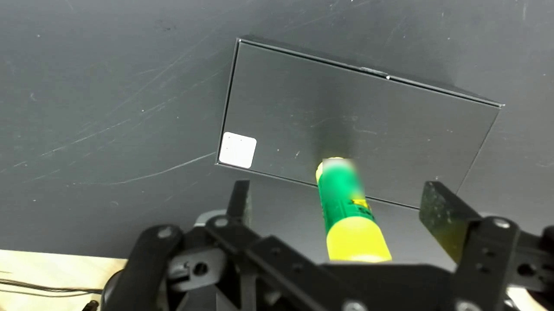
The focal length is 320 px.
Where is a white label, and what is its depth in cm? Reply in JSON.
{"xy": [237, 150], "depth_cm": 25.1}
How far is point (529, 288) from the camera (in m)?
0.116
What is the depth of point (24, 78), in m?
0.311
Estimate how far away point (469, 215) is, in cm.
12.7
